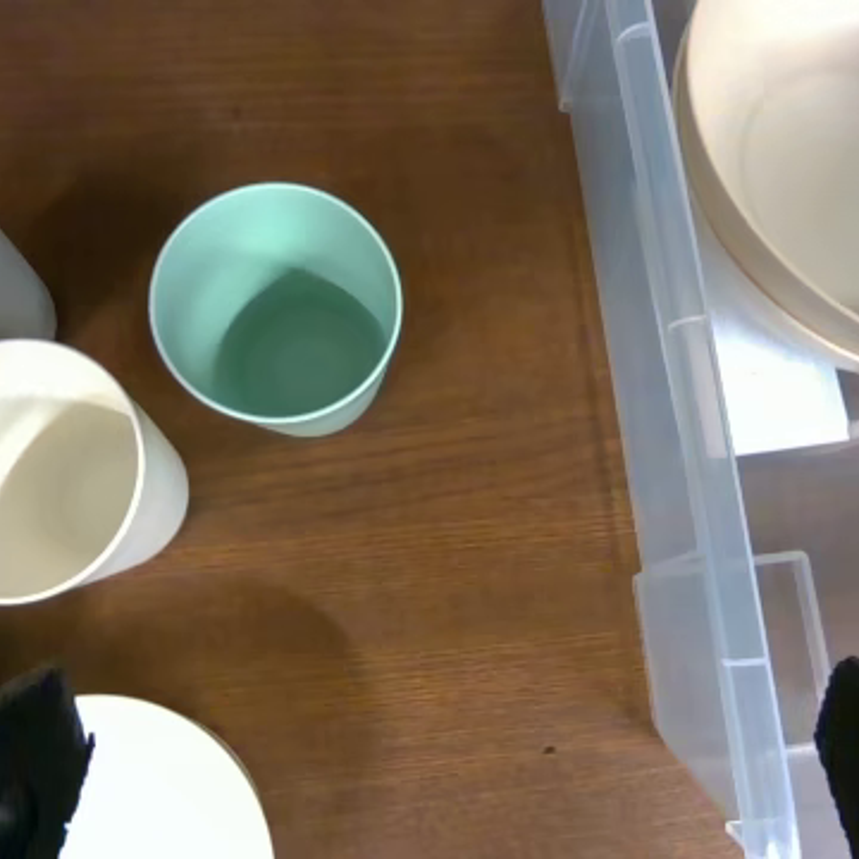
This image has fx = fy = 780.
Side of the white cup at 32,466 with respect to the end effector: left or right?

left

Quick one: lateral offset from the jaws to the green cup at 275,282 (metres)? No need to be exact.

0.07 to the left

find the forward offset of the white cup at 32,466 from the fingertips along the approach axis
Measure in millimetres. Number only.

183

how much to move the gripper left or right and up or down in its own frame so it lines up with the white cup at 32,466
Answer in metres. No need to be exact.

0.16 to the left, then 0.07 down

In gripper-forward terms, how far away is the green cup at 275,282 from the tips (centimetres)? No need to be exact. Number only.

22

